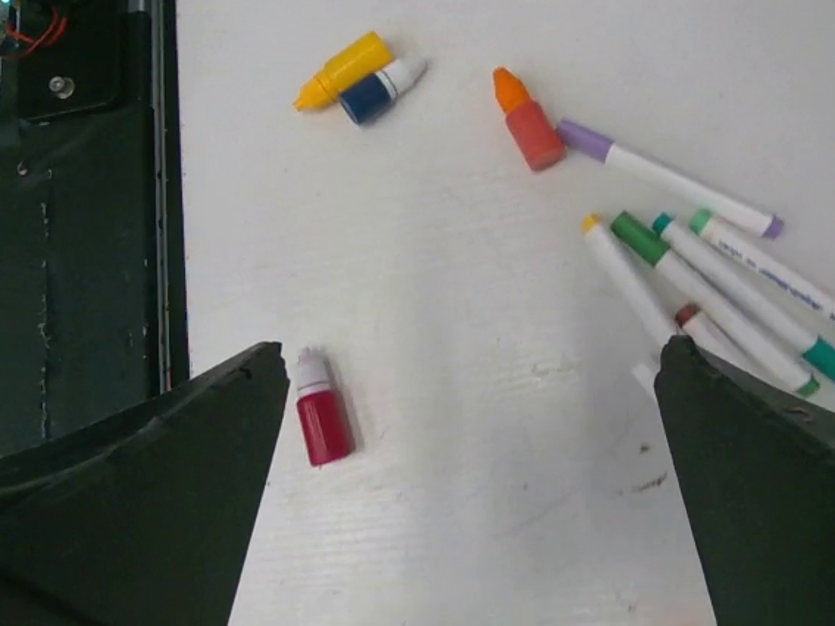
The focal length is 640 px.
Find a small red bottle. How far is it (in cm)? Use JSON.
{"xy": [321, 413], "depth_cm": 31.1}
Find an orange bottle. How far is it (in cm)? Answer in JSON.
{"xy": [527, 119], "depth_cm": 32.1}
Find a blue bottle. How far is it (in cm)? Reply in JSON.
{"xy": [382, 87], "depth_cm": 34.1}
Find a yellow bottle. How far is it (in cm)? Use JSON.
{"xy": [346, 68], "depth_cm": 34.3}
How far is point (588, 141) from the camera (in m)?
0.325
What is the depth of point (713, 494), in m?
0.119
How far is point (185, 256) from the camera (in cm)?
35.9
